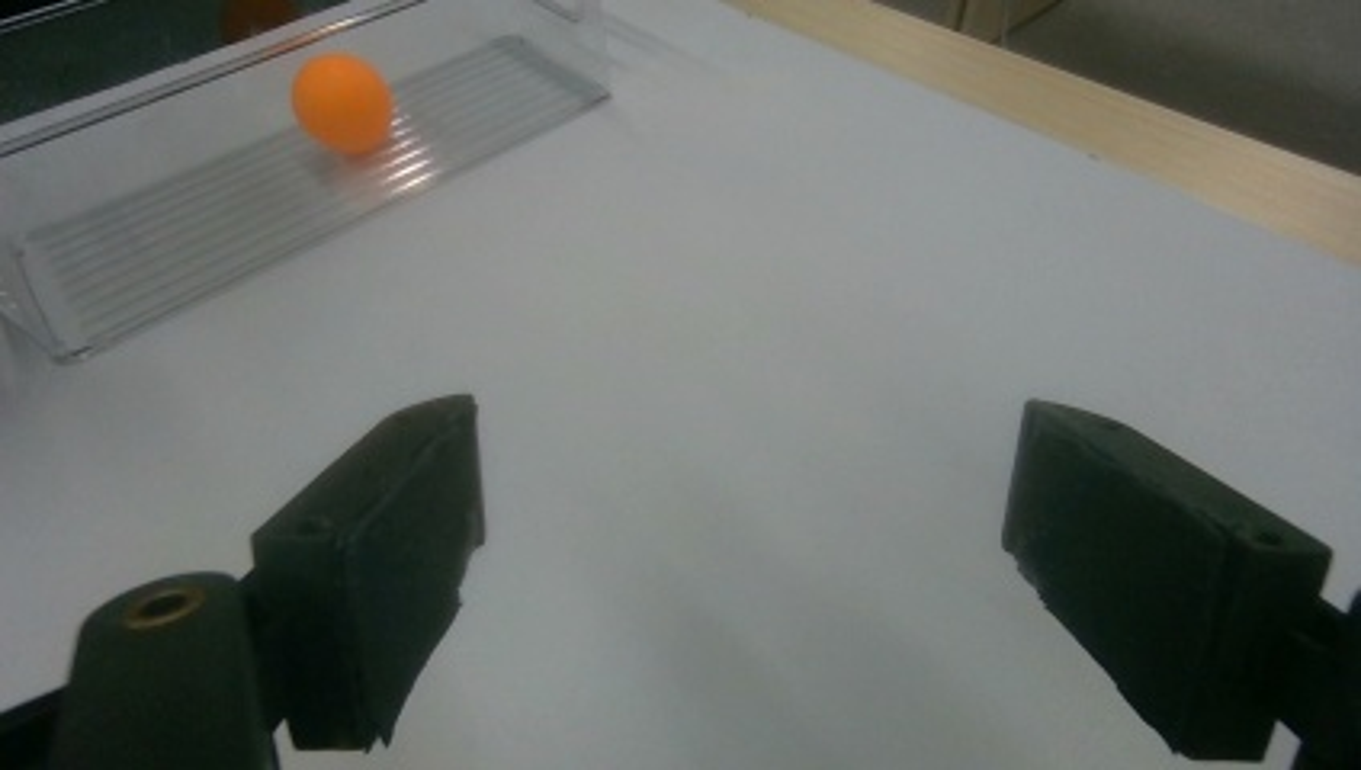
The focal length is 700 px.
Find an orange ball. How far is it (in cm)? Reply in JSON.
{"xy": [341, 94], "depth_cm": 29.1}
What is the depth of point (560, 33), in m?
0.315
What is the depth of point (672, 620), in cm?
18.2
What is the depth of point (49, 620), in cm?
19.0
